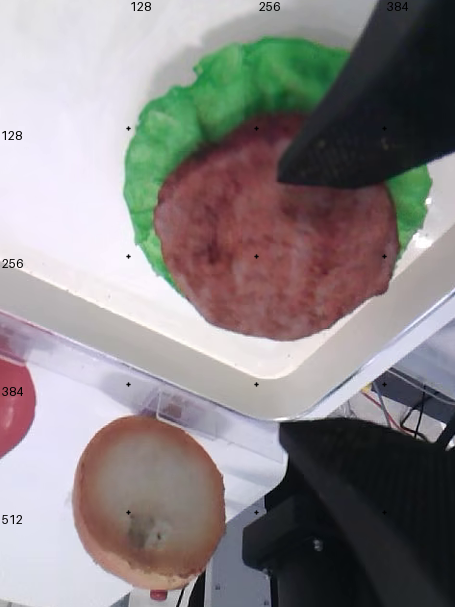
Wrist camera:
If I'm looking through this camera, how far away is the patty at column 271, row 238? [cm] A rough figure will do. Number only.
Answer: 17
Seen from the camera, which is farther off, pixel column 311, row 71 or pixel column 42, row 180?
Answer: pixel column 42, row 180
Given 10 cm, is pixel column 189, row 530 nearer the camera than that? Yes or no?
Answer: no
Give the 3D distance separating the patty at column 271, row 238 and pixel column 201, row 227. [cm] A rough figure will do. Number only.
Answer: 3
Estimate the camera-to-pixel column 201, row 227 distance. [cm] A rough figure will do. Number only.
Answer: 17
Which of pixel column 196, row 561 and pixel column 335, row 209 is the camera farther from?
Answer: pixel column 196, row 561
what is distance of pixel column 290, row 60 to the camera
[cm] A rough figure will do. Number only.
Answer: 16
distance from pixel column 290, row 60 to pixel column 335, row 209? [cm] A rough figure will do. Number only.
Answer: 5
